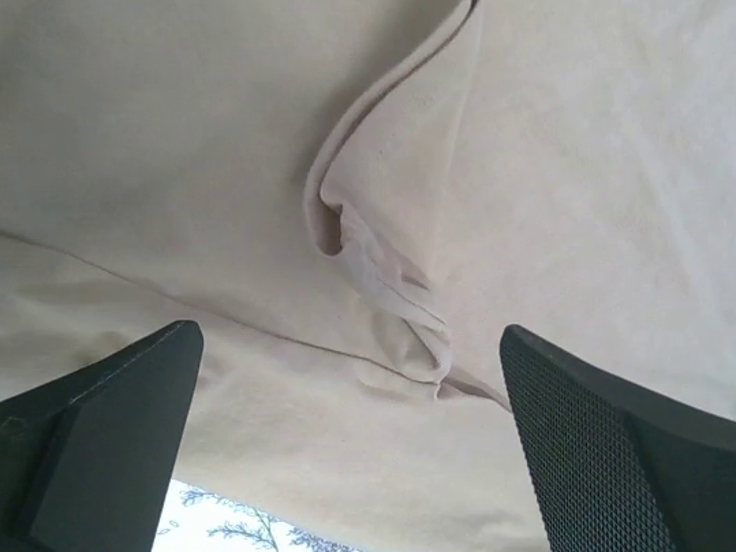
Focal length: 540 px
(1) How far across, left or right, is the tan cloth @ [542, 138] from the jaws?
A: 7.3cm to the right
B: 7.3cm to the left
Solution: A: 7.3cm to the right
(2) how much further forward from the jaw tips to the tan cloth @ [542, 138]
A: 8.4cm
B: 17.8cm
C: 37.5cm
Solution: A: 8.4cm
